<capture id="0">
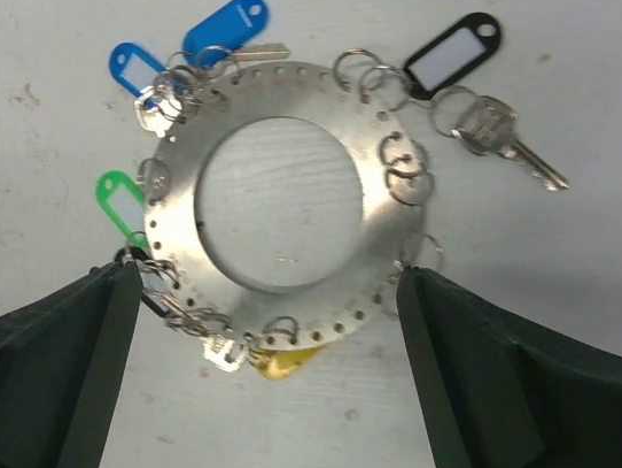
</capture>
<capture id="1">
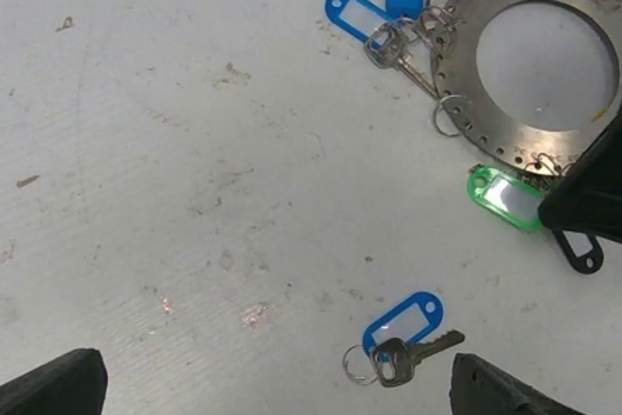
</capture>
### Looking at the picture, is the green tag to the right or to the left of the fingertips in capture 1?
Right.

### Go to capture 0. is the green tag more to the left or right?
Left.

